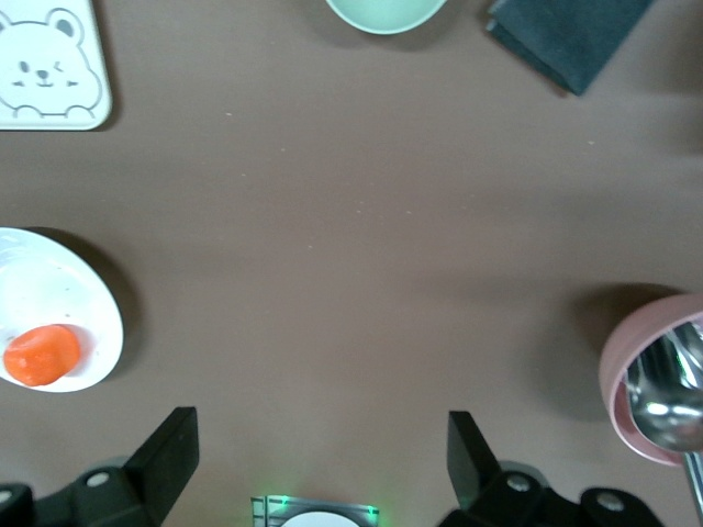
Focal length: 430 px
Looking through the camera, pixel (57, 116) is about 445 mm away.
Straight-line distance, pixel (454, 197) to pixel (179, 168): 299 mm.
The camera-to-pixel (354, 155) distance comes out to 447 mm.
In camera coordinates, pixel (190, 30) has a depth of 410 mm.
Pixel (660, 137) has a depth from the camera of 423 mm.
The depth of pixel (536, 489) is 102 mm.
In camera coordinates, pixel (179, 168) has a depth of 461 mm.
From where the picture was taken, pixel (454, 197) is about 457 mm away.
